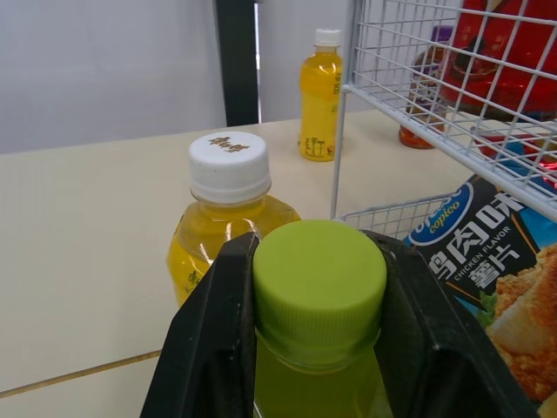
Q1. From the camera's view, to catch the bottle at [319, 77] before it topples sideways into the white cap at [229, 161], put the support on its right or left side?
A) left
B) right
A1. A

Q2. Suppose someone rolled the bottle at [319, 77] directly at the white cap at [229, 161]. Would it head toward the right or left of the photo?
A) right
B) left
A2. B

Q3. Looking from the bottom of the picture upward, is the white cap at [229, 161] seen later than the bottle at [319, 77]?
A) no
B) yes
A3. A

